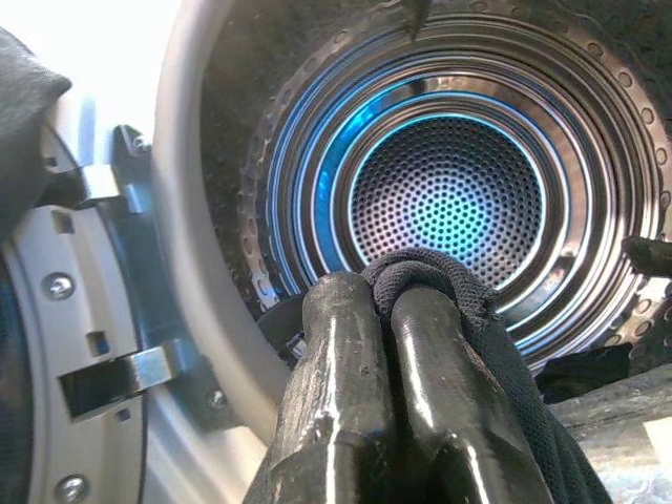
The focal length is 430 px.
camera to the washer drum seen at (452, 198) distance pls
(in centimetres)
75.5
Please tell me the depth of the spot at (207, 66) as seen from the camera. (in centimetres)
25.0
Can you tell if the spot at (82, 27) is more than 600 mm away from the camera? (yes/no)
No.
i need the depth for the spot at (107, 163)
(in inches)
9.0
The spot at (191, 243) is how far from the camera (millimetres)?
230
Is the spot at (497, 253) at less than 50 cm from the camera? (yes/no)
No.
